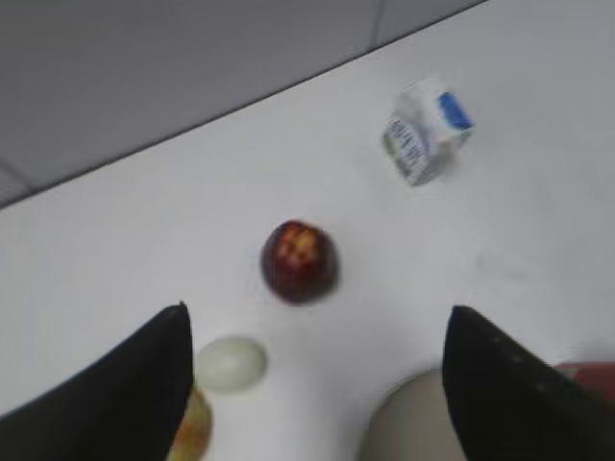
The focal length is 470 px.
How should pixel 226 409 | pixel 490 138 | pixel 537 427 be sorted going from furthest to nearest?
pixel 490 138 → pixel 226 409 → pixel 537 427

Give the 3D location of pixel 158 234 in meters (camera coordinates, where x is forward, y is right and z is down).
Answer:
(0.457, -0.147, 0.017)

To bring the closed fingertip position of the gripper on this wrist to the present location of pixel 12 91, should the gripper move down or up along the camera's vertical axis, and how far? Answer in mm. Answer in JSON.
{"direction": "up", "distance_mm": 128}

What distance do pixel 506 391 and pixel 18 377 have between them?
1.464 ft

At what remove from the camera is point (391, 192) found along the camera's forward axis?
1.596 feet

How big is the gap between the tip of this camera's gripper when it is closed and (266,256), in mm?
273

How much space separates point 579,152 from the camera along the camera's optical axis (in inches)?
20.30

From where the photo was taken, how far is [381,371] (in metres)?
0.430

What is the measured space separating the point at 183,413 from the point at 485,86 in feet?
1.703

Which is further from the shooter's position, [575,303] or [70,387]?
[575,303]

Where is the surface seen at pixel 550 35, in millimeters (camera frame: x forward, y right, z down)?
(565, 285, -216)

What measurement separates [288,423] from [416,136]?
0.919 ft

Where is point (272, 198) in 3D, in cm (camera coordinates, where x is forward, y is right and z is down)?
(47.7, -3.8, -1.9)

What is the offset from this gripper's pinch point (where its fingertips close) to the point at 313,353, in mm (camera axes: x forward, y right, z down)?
(311, 1, 93)

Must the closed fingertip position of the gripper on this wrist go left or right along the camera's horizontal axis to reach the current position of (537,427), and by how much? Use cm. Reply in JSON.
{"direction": "right", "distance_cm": 3.4}

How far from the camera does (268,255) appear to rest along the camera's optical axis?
0.388m

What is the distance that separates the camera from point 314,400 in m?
0.419

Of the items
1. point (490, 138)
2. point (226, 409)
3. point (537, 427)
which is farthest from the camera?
point (490, 138)

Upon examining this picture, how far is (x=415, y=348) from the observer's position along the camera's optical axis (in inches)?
17.24

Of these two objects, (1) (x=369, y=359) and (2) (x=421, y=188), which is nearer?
(1) (x=369, y=359)

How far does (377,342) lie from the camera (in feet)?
1.436

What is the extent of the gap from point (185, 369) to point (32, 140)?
1.277ft

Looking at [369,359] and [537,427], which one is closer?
[537,427]

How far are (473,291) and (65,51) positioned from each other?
40.6 centimetres

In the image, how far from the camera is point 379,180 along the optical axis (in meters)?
0.490

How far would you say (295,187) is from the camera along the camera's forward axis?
0.482m

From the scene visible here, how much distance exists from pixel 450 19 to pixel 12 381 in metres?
0.589
